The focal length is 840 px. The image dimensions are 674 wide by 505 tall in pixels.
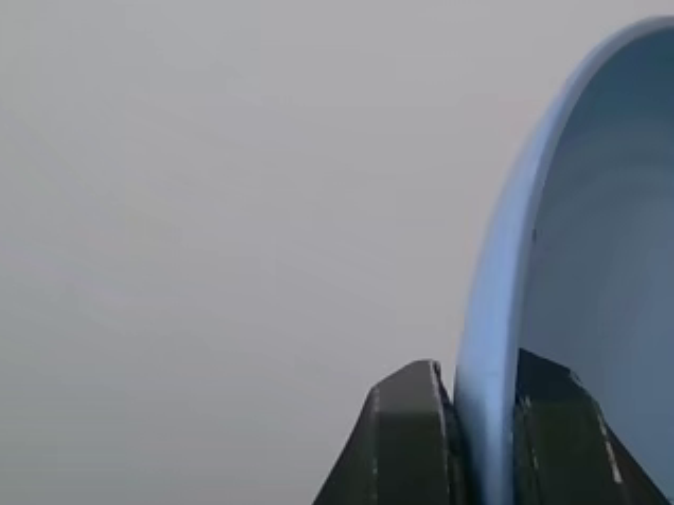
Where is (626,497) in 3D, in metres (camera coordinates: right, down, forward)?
(0.024, 0.020, 0.066)

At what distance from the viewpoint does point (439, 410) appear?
7.4 centimetres

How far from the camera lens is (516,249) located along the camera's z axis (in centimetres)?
8.7

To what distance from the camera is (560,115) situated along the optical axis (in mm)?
107

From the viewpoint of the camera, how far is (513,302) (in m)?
0.082

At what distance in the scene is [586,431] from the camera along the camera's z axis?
7.2 centimetres

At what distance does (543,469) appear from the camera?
0.069 meters

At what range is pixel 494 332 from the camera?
0.266ft

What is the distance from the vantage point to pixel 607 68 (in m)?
0.131

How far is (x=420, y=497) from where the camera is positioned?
0.215ft
